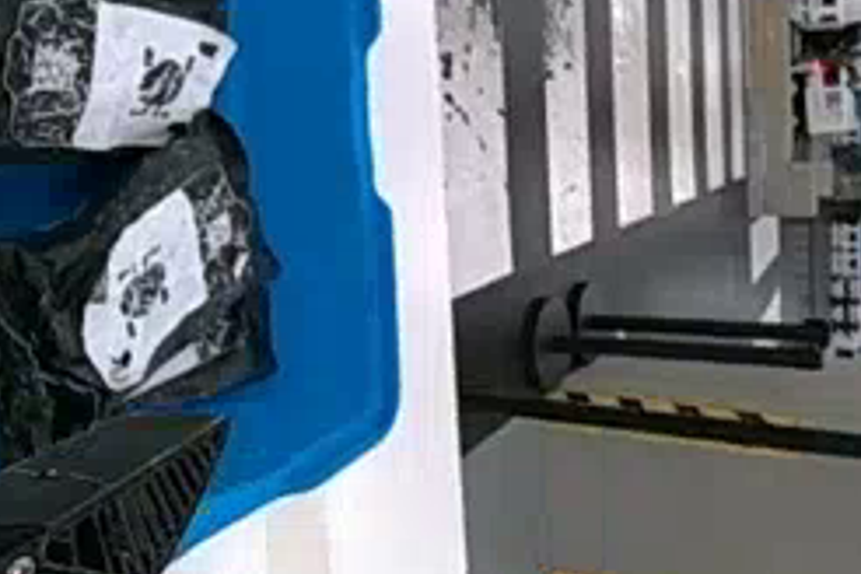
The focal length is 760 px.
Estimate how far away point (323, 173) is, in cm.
38.2
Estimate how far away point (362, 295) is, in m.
0.381
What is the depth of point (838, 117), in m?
8.958
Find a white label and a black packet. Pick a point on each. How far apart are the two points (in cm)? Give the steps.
White label: at (152, 292), depth ≈ 28.7 cm
Black packet: at (110, 309), depth ≈ 26.5 cm
Gap in the image plane ≈ 0.6 cm
Depth gap = 28.7 - 26.5 = 2.2 cm
Distance = √(gap in the image plane² + depth gap²) = √(0.6² + 2.2²) = 2.3 cm
